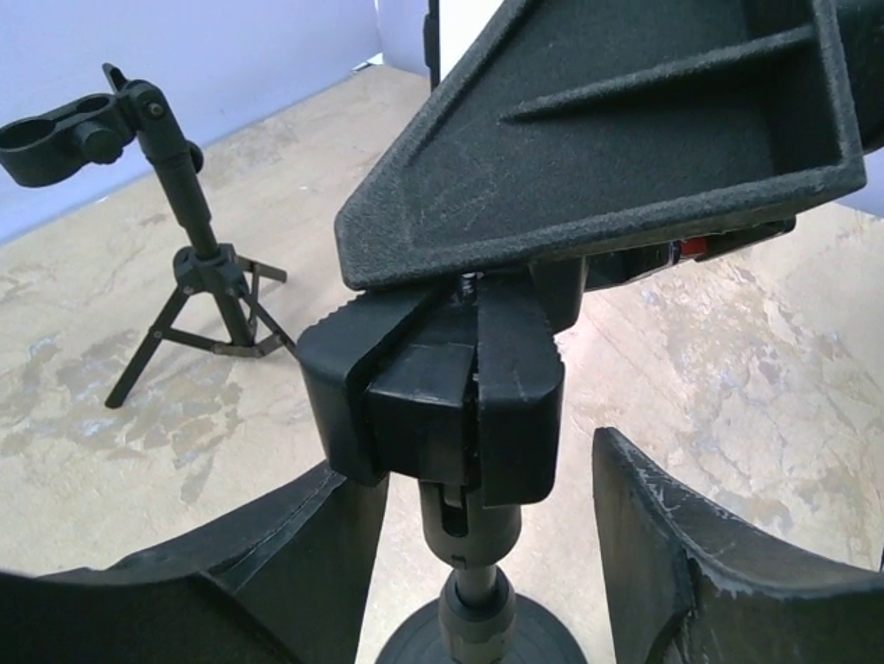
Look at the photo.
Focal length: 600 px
TCP lateral offset to the small tripod stand near (69, 138) (centimetres; count left as positive) = +19.9
forward distance from the jaw tips along the tool axis to the small tripod stand near (69, 138) (centimetres) = 16.8
